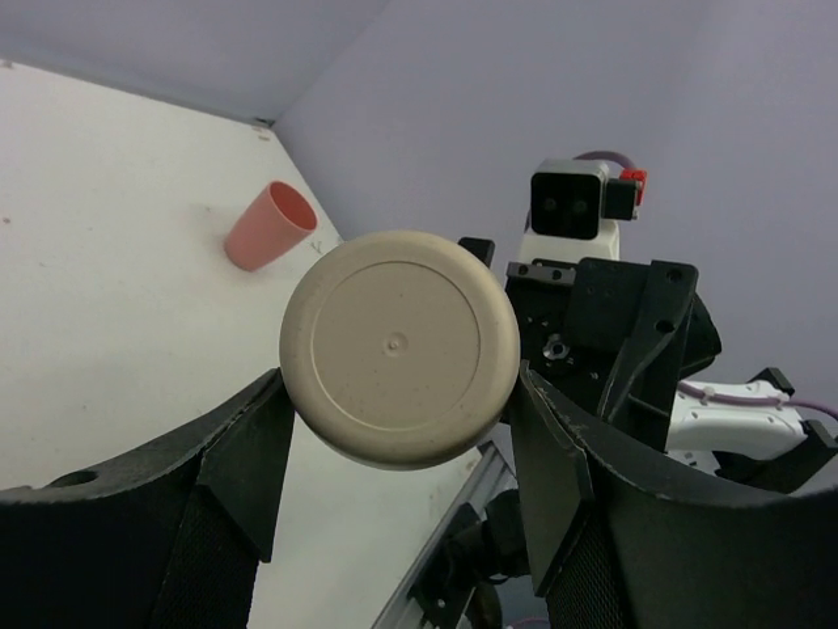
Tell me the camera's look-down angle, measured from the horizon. 23 degrees.
